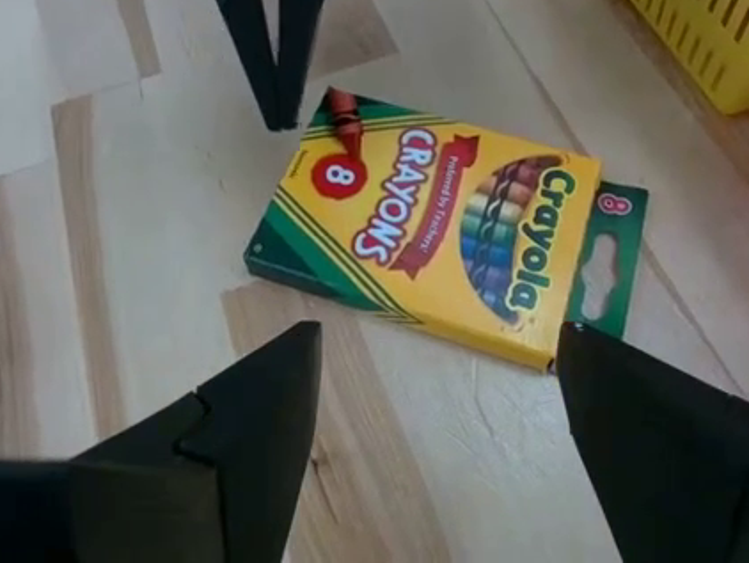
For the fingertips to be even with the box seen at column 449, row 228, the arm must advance 7.3 cm.
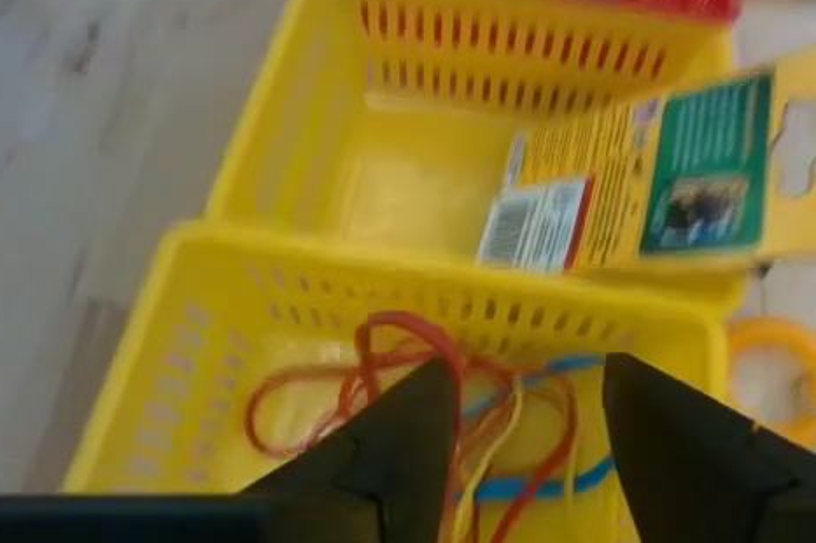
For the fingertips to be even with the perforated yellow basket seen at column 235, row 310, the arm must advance 6.4 cm.
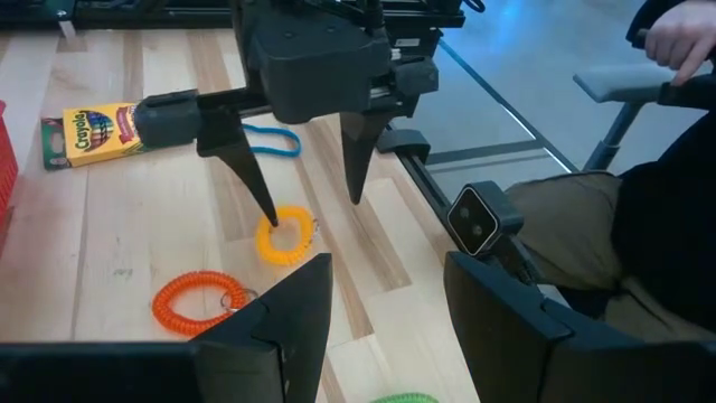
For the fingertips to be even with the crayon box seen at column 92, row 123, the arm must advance 23.0 cm.
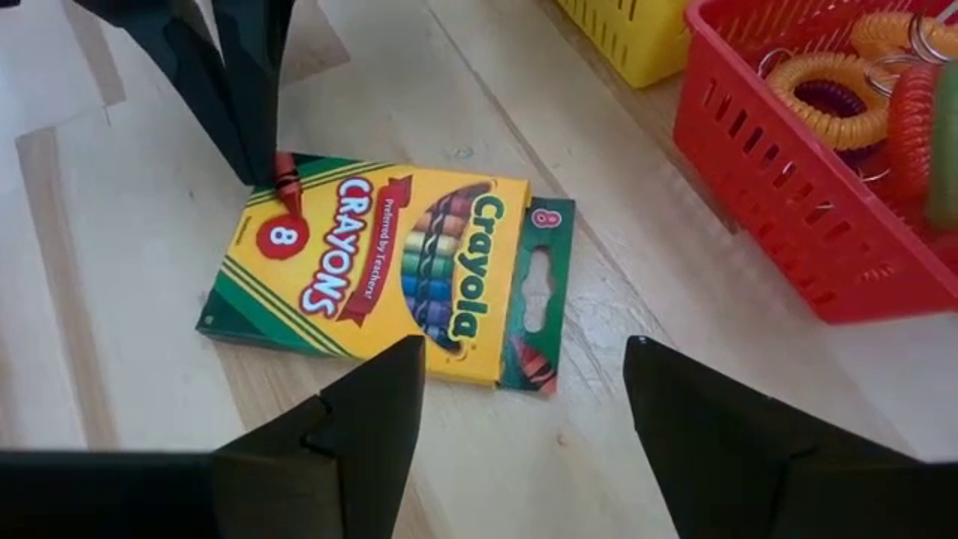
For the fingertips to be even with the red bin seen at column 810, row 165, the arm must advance 3.7 cm.
